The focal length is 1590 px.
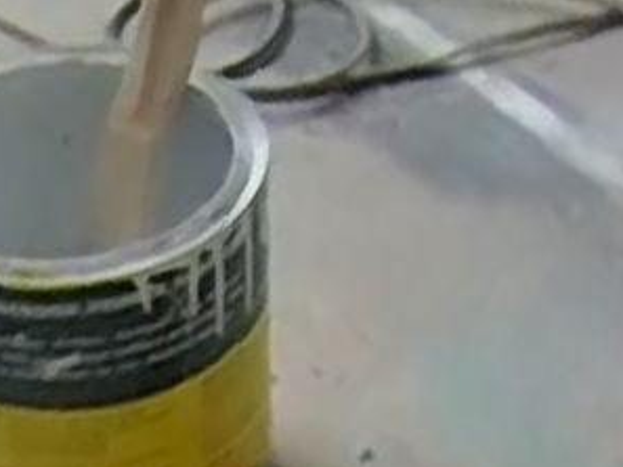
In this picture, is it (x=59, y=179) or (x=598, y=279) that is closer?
(x=59, y=179)

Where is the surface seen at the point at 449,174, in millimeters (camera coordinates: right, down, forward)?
(84, -36, 972)

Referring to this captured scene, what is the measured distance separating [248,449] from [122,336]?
0.13 meters

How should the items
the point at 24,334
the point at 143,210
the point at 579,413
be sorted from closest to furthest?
the point at 24,334
the point at 143,210
the point at 579,413

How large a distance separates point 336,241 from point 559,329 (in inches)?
5.72

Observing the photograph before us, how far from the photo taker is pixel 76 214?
72.2cm

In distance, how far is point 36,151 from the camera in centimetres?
71.4

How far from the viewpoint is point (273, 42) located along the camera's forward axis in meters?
1.10

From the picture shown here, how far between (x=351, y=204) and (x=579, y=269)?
14.0 centimetres

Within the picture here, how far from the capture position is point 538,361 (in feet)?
2.68

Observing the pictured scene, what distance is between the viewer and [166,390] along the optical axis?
634mm

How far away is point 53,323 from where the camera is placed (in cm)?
59.8

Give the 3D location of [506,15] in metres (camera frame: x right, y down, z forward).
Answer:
(0.128, -0.143, 1.053)

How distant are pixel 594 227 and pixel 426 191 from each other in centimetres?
11.1

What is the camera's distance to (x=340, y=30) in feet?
3.52

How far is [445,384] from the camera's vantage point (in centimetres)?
80.3

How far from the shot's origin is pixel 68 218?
723mm

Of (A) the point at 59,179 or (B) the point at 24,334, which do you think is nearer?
(B) the point at 24,334

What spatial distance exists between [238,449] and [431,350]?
0.17 meters

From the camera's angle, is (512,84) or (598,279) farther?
(512,84)

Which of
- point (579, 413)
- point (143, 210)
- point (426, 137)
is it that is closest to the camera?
point (143, 210)

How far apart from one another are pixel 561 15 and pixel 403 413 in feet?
1.17

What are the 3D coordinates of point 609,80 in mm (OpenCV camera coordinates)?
(193, -99, 1039)
